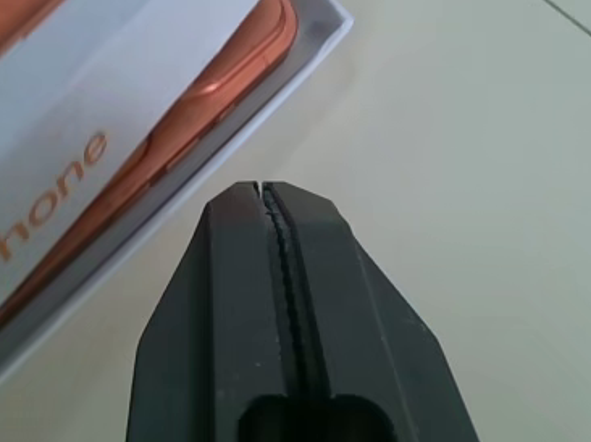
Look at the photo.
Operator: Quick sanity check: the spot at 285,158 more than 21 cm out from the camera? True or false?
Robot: false
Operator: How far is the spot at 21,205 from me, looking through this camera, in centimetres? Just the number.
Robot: 8.6
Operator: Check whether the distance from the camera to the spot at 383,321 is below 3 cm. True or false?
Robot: false
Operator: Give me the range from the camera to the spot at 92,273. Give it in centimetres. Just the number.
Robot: 11.0
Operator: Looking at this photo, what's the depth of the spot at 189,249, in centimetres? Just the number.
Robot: 7.7
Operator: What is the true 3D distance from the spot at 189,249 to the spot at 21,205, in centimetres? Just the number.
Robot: 2.7
